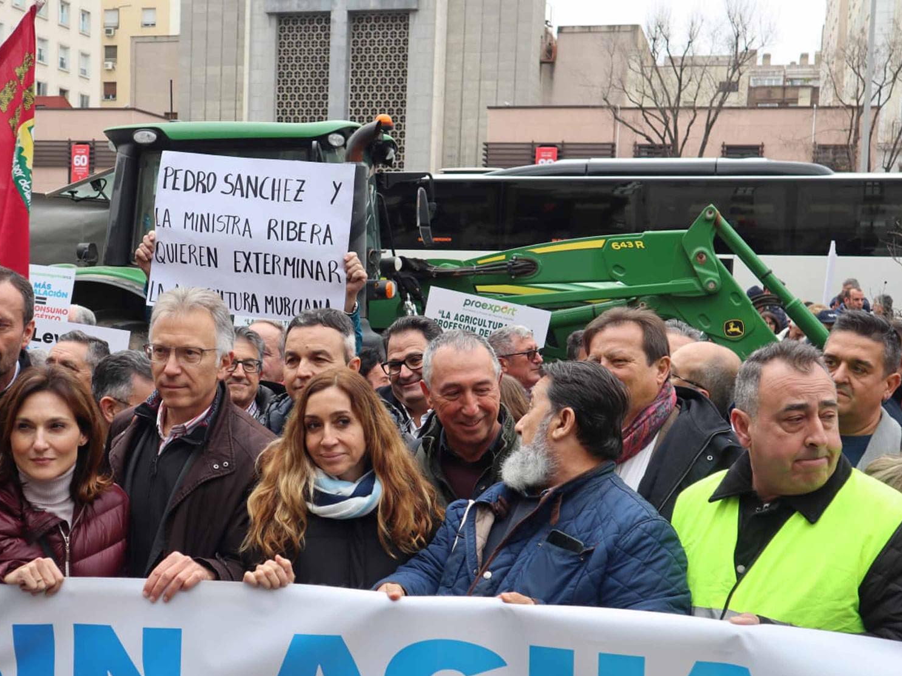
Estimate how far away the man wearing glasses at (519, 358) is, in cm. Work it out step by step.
Edge pixels: (501, 327), (531, 389)
Real span ≈ 34.2 cm
Span in pixels = sqrt((531 - 501)^2 + (389 - 327)^2) = 69 px
Focal length ≈ 1220 px
Depth = focal length * real span / span in pixels = 1220 * 34.2 / 69 = 604.7 cm
